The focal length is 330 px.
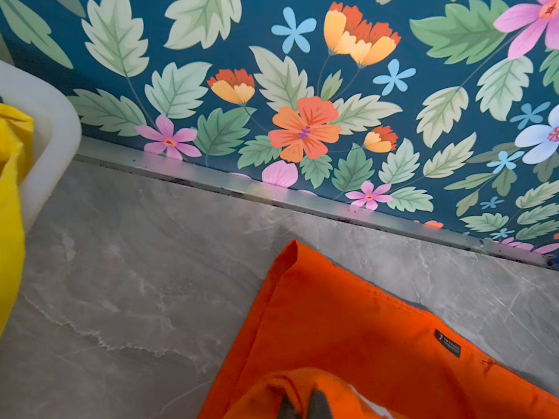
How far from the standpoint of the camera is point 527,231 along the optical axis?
1.600 feet

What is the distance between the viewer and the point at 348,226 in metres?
0.391

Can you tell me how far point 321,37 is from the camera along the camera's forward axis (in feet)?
0.843

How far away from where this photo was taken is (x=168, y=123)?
1.086 feet

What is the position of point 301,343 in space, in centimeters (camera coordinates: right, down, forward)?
(2.1, 11.7, 29.7)

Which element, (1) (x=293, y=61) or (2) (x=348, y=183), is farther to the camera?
(2) (x=348, y=183)

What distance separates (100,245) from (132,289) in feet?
0.146

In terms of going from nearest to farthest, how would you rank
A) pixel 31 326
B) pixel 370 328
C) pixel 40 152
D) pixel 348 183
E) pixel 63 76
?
1. pixel 40 152
2. pixel 31 326
3. pixel 63 76
4. pixel 370 328
5. pixel 348 183

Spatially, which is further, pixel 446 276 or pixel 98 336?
pixel 446 276

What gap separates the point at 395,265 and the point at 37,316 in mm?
347

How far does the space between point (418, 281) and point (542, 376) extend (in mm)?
215

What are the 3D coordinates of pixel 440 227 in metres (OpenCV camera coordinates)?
(0.247, 0.028, 0.477)

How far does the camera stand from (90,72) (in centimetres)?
28.9

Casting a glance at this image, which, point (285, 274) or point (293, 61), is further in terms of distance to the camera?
point (285, 274)

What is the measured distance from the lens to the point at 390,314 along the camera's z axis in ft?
1.127

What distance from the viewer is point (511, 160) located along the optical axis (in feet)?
1.181

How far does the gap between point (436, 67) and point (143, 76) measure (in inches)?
9.77

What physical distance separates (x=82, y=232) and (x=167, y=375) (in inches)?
5.14

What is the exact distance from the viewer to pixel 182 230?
0.316 metres

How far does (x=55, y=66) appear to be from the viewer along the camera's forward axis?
0.935 feet

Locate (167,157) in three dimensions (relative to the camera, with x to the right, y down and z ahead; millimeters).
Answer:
(-118, -51, 366)

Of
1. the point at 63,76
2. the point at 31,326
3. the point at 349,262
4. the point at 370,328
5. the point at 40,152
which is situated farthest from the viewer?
the point at 349,262

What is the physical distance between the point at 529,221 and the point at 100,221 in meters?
0.558
